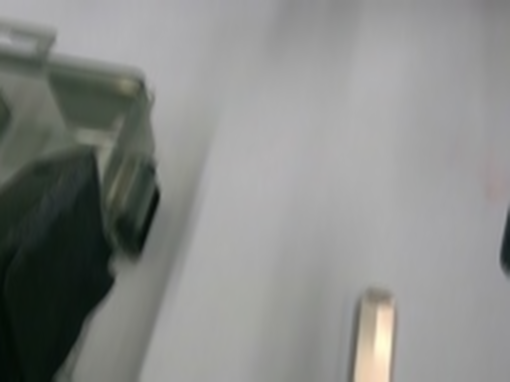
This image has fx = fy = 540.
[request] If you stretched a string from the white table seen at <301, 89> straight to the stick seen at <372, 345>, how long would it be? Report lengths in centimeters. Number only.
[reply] 11.7
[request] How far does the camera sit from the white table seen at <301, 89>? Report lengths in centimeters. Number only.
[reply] 24.1
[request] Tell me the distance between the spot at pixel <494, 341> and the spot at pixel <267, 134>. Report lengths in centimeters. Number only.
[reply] 11.9
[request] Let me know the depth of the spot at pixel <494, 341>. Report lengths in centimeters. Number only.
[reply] 18.4
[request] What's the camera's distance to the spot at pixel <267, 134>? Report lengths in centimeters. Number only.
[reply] 22.9
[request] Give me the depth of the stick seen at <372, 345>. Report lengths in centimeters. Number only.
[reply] 18.1
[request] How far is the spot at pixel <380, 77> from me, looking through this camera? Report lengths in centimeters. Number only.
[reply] 24.7
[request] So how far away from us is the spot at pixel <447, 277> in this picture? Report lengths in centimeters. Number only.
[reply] 19.6
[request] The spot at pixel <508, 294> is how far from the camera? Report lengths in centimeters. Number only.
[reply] 19.3
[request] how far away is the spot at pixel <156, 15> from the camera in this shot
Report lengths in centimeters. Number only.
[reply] 26.3
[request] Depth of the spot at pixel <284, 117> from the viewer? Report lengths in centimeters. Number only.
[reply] 23.3
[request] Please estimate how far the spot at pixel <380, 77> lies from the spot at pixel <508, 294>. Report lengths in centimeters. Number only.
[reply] 11.1
